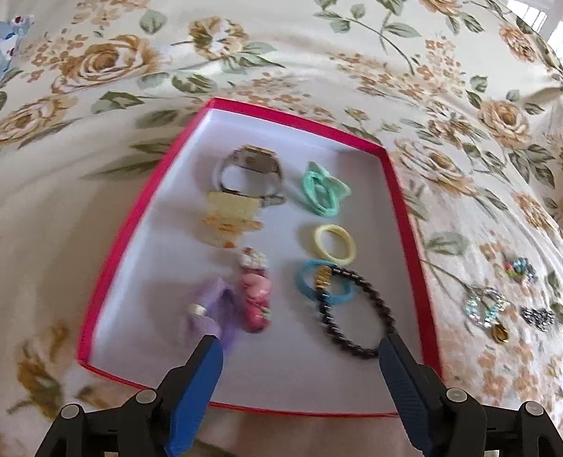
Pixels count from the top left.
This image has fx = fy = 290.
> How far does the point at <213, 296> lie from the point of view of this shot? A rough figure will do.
16 centimeters
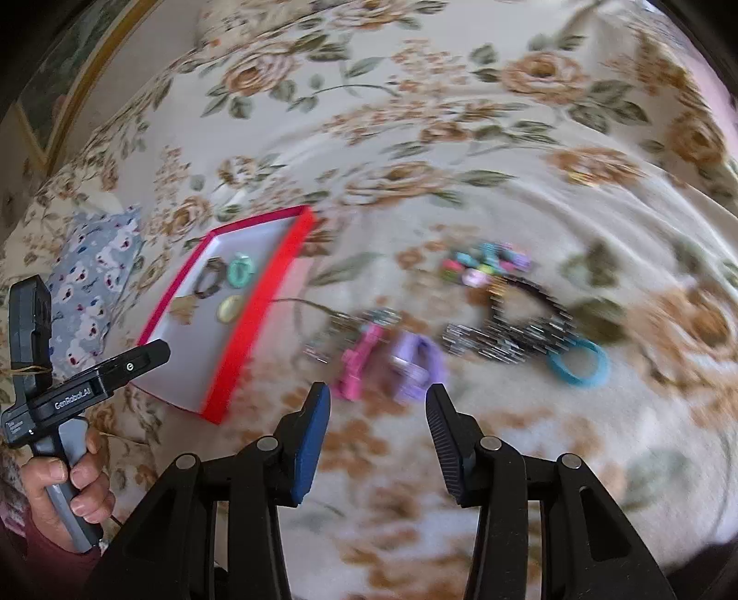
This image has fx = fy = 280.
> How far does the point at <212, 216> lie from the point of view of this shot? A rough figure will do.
52 centimeters
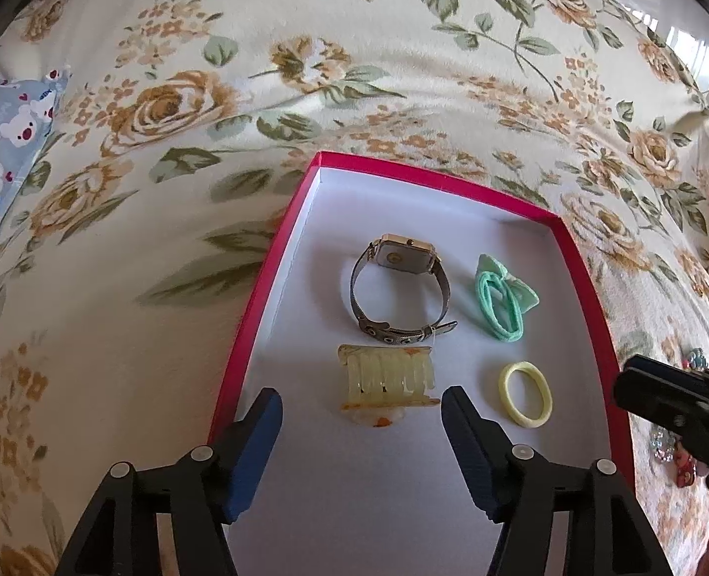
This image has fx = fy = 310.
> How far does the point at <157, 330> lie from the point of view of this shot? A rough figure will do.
15 centimeters
